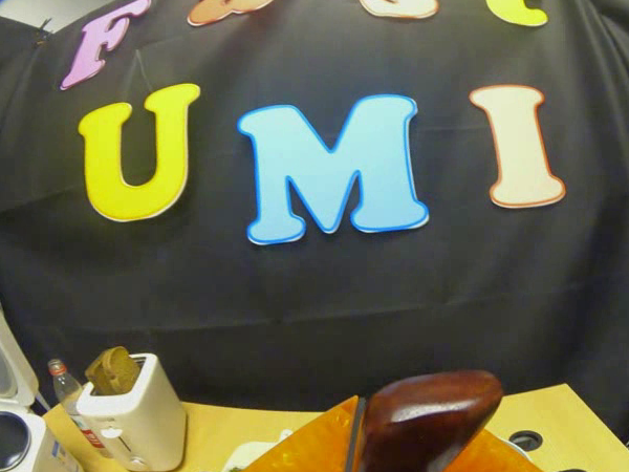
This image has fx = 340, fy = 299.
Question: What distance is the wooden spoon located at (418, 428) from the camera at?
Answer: Somewhere near 2.3 inches.

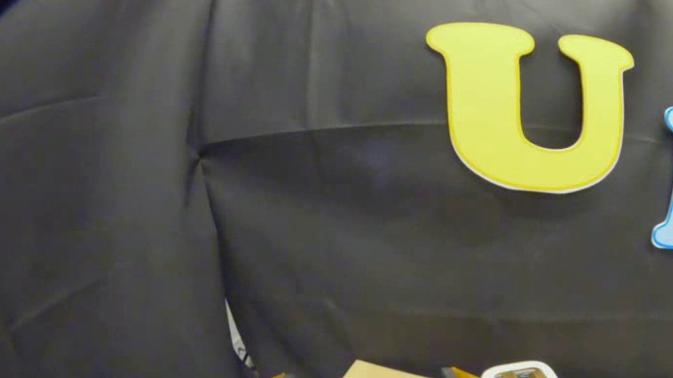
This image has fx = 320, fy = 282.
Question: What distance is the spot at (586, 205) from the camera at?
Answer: Somewhere near 16.4 inches.

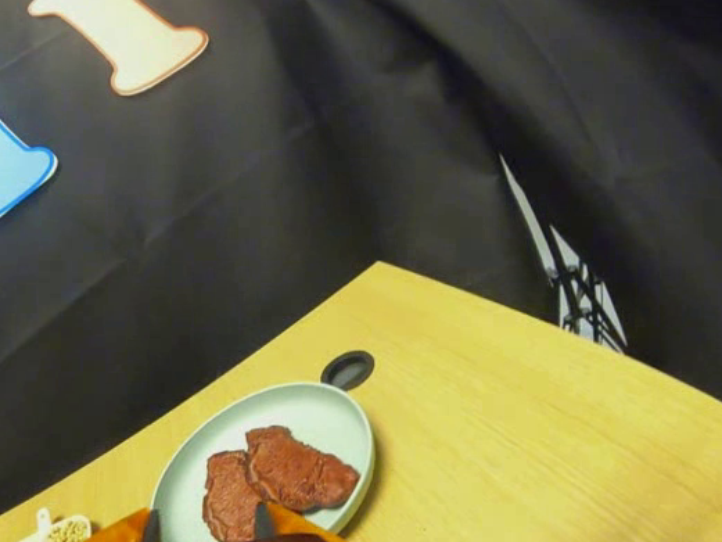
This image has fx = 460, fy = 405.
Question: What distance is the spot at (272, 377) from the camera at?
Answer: Somewhere near 18.6 inches.

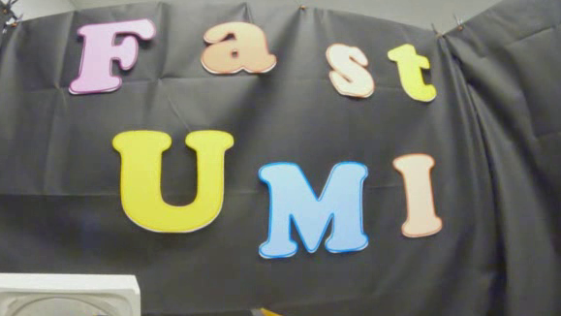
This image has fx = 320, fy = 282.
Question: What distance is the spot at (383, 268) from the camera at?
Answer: Somewhere near 38.2 inches.

